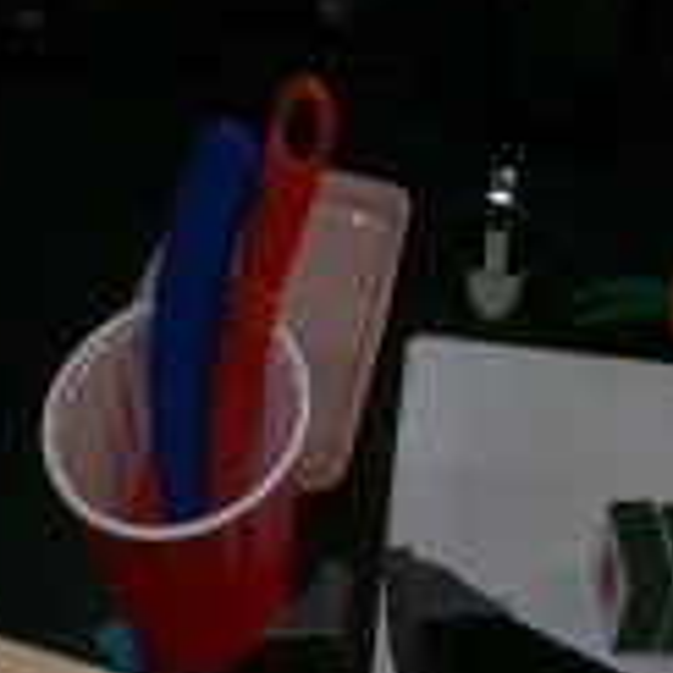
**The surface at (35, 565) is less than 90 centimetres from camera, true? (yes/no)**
Yes.

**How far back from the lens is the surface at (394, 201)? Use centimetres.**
Roughly 57.3 centimetres.

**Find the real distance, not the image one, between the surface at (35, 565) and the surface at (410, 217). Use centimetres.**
Roughly 28.8 centimetres.

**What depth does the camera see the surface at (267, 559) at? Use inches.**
Roughly 12.8 inches.

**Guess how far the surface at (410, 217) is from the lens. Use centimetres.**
Roughly 57.4 centimetres.

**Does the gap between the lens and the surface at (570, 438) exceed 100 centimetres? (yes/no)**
No.

